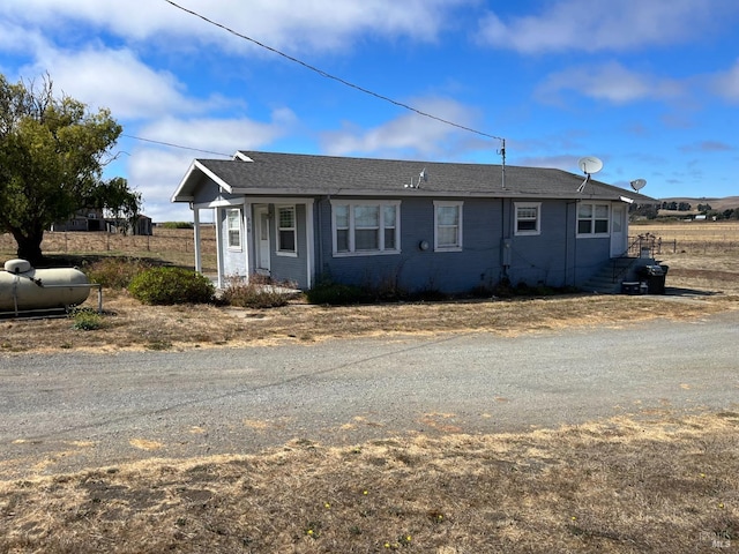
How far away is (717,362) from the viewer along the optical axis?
797 cm

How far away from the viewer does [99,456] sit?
4199 millimetres

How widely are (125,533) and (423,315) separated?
900 centimetres

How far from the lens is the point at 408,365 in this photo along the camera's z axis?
7469mm

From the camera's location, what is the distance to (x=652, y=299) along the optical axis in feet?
51.7

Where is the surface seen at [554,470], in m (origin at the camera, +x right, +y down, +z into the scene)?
(1.33, 1.39, 4.14)

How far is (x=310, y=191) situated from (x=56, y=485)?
33.1 ft

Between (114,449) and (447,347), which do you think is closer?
(114,449)

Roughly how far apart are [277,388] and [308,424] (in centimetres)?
125

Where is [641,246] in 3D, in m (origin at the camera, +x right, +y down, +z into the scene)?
(9.41, -1.06, 19.92)

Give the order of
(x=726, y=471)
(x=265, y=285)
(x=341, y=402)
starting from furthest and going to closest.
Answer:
1. (x=265, y=285)
2. (x=341, y=402)
3. (x=726, y=471)

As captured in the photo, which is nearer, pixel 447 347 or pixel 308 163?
pixel 447 347

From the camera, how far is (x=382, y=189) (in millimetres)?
14219

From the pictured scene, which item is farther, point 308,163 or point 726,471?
point 308,163

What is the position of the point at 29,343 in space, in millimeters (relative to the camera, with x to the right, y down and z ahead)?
(-4765, 930, 8070)

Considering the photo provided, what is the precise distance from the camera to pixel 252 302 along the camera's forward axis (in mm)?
12211

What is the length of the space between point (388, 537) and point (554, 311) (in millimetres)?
10514

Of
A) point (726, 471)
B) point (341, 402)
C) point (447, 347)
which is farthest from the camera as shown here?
point (447, 347)

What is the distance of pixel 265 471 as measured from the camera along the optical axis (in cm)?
398

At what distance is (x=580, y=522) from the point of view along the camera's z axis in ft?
11.2

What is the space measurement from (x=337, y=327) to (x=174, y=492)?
260 inches

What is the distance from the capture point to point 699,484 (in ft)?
13.0

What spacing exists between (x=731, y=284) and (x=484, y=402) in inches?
700
